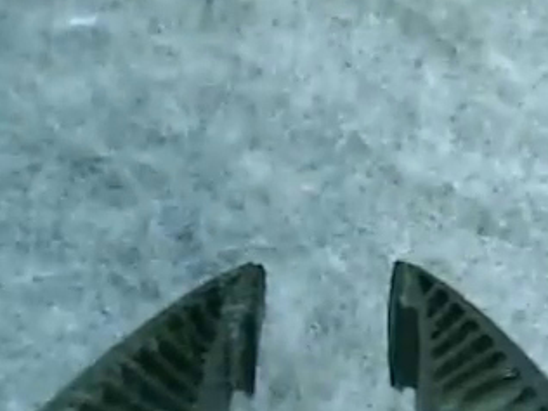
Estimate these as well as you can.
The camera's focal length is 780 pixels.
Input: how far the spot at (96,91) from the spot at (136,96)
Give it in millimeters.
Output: 7 millimeters
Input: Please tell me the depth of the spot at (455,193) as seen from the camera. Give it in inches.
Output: 5.3 inches
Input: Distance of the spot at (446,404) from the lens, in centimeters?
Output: 9.5 centimeters
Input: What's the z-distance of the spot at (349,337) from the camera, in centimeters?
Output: 13.4 centimeters
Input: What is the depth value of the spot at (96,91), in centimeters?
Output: 13.5 centimeters
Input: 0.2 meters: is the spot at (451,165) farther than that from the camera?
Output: no
